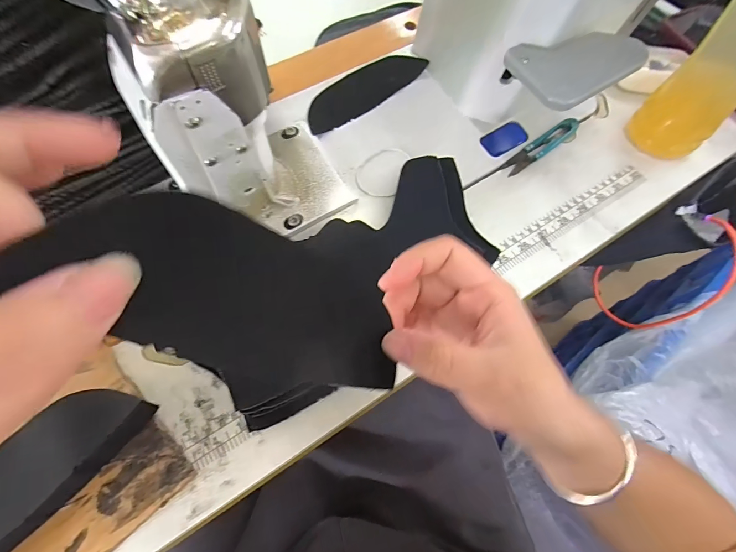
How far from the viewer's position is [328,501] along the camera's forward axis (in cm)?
40.9

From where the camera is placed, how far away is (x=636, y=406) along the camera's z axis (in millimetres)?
378

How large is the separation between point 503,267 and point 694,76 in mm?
240

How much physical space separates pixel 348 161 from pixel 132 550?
34.2cm

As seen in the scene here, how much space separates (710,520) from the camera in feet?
0.78

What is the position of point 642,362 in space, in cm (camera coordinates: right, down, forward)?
(34.1, 10.7, 44.7)

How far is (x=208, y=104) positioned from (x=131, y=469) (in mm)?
243

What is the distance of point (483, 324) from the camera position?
0.18 meters

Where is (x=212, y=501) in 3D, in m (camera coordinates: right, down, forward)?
(-0.106, 0.155, 0.246)

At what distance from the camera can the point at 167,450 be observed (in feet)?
0.83

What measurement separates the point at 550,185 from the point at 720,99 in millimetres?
152

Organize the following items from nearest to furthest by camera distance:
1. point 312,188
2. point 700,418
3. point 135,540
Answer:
point 135,540
point 312,188
point 700,418

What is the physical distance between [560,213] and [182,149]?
32.4 centimetres

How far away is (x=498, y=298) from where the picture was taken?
0.18 meters

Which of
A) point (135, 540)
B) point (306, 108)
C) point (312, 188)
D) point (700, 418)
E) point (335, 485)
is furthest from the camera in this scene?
point (700, 418)

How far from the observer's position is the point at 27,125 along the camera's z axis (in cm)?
9.3

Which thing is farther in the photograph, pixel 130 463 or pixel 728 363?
pixel 728 363

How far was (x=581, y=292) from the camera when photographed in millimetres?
718

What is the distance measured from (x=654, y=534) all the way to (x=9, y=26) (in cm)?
48.6

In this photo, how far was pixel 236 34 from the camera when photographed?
0.575 ft

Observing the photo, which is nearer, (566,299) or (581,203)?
(581,203)

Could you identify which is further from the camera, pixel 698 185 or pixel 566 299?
pixel 566 299

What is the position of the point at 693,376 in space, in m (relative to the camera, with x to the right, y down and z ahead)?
(0.627, 0.193, 0.691)
